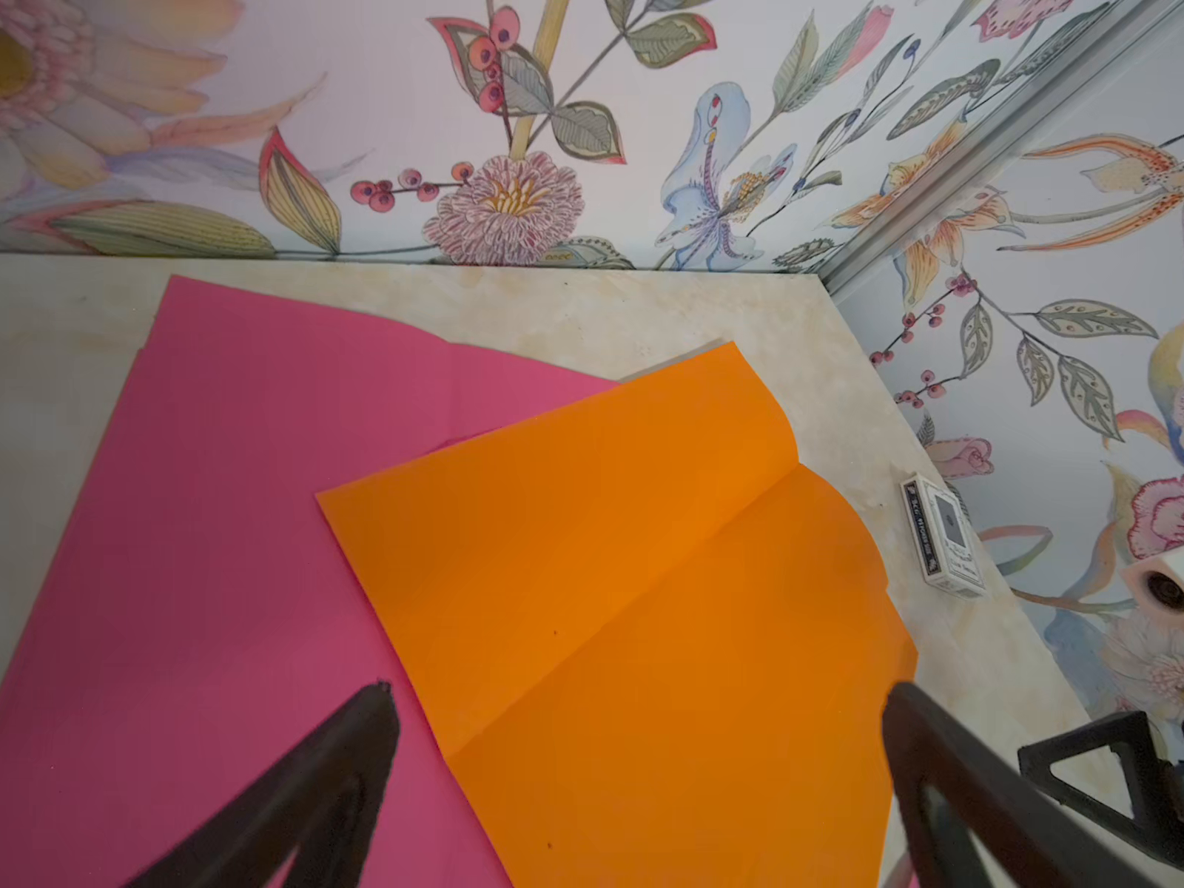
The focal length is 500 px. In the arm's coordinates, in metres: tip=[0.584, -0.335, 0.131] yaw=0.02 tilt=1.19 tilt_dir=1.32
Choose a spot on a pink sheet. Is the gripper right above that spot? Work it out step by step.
Pink sheet: at (201, 636)
Spot straight below the gripper: (462, 764)
Gap right in the picture ≈ -0.084 m
Gap up in the picture ≈ 0.028 m
Picture right, in the arm's axes = (cos(yaw), sin(yaw)) = (cos(0.02), sin(0.02)) = (1.000, 0.020)
Picture up, in the arm's axes = (-sin(yaw), cos(yaw)) = (-0.020, 1.000)
Move = gap right * picture right + gap up * picture up = -0.084 * (1.000, 0.020) + 0.028 * (-0.020, 1.000) = (-0.085, 0.026) m
Goal = tip + move = (0.584, -0.335) + (-0.085, 0.026) = (0.499, -0.309) m
Length of the move = sqrt((-0.085)^2 + 0.026^2) = 0.089 m
Lined up (within 0.02 m)? 0.089 >= 0.02, so no
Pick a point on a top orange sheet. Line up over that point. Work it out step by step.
Top orange sheet: at (621, 578)
Spot straight below the gripper: (462, 764)
Gap right in the picture ≈ 0.062 m
Gap up in the picture ≈ 0.075 m
Picture right, in the arm's axes = (cos(yaw), sin(yaw)) = (cos(0.02), sin(0.02)) = (1.000, 0.020)
Picture up, in the arm's axes = (-sin(yaw), cos(yaw)) = (-0.020, 1.000)
Move = gap right * picture right + gap up * picture up = 0.062 * (1.000, 0.020) + 0.075 * (-0.020, 1.000) = (0.060, 0.076) m
Goal = tip + move = (0.584, -0.335) + (0.060, 0.076) = (0.644, -0.259) m
Length of the move = sqrt(0.060^2 + 0.076^2) = 0.097 m
Already lined up (within 0.02 m)? 0.097 >= 0.02, so no
